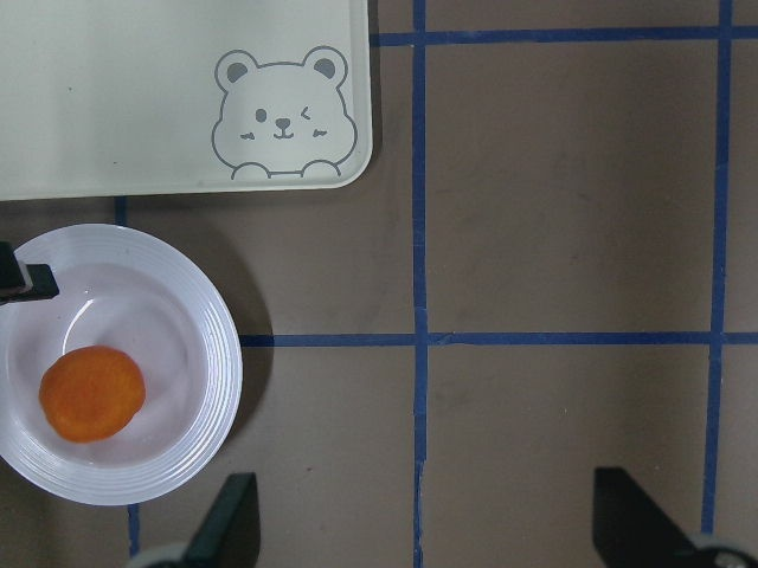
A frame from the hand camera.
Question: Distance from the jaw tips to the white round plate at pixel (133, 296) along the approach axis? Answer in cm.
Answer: 28.6 centimetres

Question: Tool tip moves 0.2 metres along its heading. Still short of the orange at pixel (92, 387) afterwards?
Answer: yep

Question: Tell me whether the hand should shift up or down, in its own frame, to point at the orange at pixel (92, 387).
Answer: down

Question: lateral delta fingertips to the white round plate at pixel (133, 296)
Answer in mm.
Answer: 214 millimetres left

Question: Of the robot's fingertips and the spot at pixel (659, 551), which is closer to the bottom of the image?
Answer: the spot at pixel (659, 551)

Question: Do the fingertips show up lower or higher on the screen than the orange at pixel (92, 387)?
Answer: lower

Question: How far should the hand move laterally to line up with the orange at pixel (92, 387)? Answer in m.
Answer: 0.231 metres left

